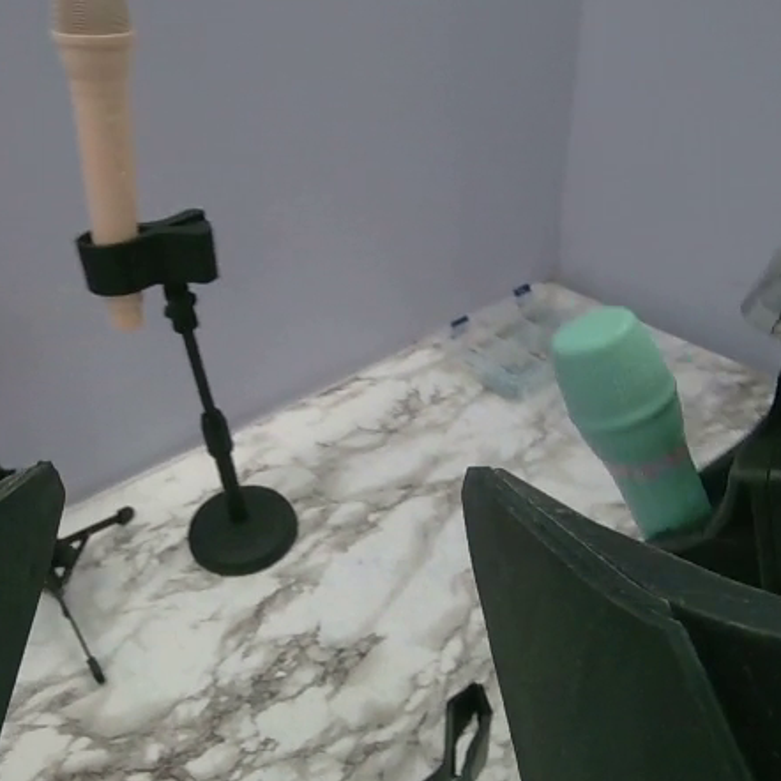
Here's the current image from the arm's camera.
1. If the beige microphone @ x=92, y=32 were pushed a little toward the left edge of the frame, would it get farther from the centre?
yes
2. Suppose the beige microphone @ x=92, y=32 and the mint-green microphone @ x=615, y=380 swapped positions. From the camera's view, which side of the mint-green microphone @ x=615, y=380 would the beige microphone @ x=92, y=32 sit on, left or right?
right
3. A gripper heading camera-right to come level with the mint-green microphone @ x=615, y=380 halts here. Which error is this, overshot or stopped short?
stopped short
